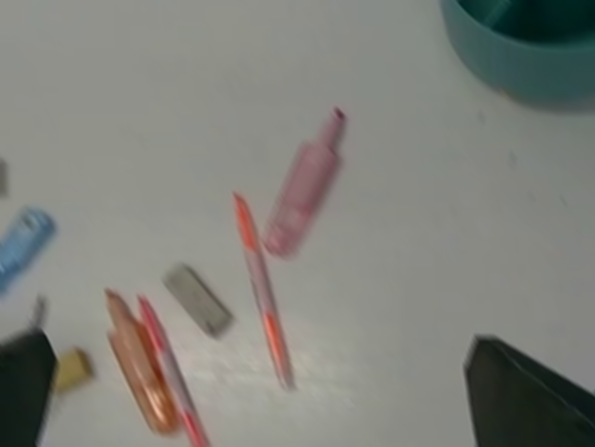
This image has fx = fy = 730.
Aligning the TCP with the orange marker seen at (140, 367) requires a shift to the left.
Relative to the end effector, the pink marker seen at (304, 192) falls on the right.
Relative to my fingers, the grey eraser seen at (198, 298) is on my left.
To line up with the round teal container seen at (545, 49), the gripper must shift right.
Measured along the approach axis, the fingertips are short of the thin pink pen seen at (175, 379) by 18.6 centimeters.
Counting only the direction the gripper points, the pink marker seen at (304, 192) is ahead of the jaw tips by 28.6 centimeters.
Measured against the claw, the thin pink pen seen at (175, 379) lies left.
